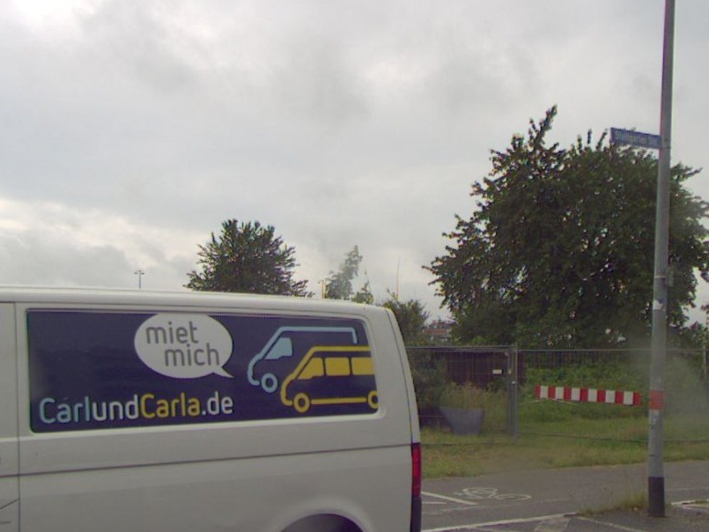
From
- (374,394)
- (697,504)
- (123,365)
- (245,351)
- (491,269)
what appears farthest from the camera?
(491,269)

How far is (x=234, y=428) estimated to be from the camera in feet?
14.8

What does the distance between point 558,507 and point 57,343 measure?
6.31 metres

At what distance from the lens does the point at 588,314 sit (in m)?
38.2

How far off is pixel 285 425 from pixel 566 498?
222 inches

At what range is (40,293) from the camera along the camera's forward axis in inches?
161

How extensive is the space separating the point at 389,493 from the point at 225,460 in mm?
1134

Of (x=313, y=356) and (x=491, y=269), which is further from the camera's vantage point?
(x=491, y=269)

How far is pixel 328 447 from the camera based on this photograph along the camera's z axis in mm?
4833

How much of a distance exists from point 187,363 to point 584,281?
116 ft

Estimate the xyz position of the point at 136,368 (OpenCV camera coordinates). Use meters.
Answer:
(-1.10, 0.49, 4.26)

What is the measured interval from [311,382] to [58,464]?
4.89 ft

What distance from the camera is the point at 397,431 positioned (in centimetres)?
514

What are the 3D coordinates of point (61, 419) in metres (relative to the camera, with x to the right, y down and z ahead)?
(-1.40, 0.70, 4.00)

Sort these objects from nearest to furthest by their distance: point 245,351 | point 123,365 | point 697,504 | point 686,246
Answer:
point 123,365, point 245,351, point 697,504, point 686,246

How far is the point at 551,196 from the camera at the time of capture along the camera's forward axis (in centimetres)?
3977

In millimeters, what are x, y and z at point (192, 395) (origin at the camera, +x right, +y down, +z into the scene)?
(-838, 640, 4383)

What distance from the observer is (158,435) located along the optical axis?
426 centimetres

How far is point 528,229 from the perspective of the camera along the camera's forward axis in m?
39.9

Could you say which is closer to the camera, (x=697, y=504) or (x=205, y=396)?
(x=205, y=396)

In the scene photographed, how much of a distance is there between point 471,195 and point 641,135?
3062 centimetres

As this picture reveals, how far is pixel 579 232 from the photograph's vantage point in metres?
37.9

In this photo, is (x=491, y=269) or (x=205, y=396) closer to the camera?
(x=205, y=396)
